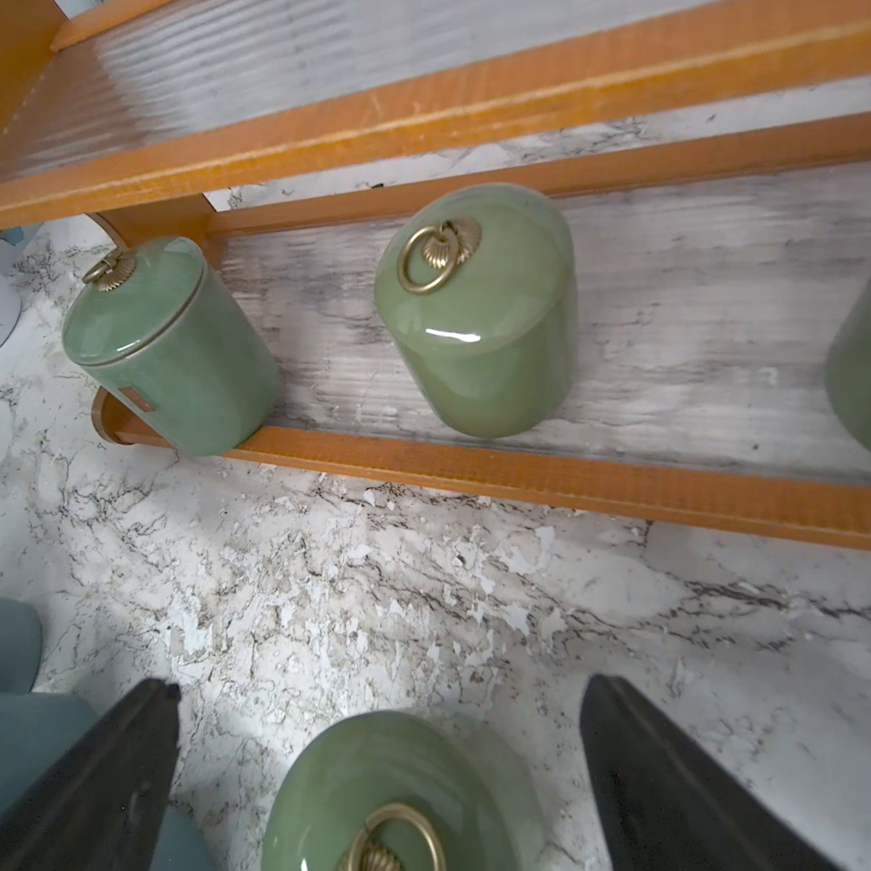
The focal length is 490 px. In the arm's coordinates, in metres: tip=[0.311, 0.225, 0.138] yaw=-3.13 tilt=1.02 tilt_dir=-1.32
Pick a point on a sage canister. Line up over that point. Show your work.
Sage canister: at (391, 785)
Where the gripper would land: (484, 717)
Gap right in the picture ≈ -0.008 m
Gap up in the picture ≈ -0.014 m
Picture right, in the arm's axes = (cos(yaw), sin(yaw)) = (cos(-3.13), sin(-3.13)) = (-1.000, -0.012)
Picture up, in the arm's axes = (-sin(yaw), cos(yaw)) = (0.012, -1.000)
Move = gap right * picture right + gap up * picture up = -0.008 * (-1.000, -0.012) + (-0.014) * (0.012, -1.000) = (0.008, 0.014) m
Goal = tip + move = (0.311, 0.225) + (0.008, 0.014) = (0.319, 0.239) m
Length of the move = sqrt(0.008^2 + 0.014^2) = 0.016 m
Lined up before the move (within 0.02 m)? 0.016 < 0.02, so yes
